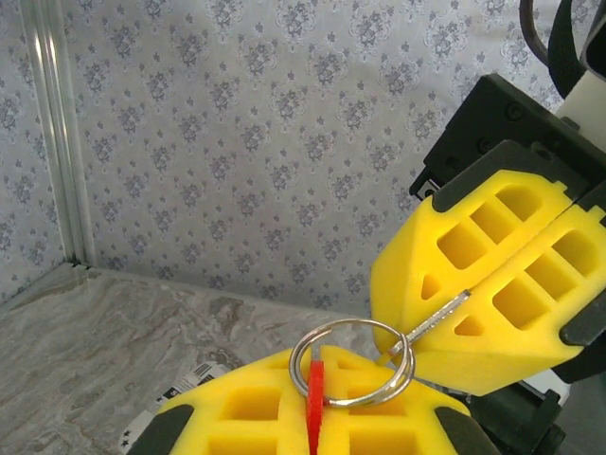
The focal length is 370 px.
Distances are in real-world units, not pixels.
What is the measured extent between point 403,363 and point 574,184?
3.03 inches

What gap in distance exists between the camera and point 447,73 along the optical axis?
58.2 centimetres

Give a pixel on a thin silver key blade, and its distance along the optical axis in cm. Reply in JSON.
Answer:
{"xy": [437, 316], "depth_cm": 8.4}

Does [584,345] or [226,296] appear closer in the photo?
[584,345]

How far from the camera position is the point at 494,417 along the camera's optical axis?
15.55 inches

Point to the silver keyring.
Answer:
(350, 362)

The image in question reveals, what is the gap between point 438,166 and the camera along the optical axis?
156mm

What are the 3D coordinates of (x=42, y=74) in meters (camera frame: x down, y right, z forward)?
(-0.263, -0.456, 0.630)

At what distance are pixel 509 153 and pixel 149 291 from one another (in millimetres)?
701

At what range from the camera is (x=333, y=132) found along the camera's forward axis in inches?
25.23

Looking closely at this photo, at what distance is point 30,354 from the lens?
1.750ft

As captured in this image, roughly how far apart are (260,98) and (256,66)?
0.050 m

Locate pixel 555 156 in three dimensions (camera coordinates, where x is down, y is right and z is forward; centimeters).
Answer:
(-2.2, 7.7, 11.4)

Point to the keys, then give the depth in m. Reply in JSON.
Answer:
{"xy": [312, 399], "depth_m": 0.064}

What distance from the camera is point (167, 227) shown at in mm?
761

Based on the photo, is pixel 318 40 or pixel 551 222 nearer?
pixel 551 222

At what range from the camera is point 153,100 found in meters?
0.657

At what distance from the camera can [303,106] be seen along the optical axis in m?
0.630

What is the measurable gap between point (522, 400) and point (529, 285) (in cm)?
38.2
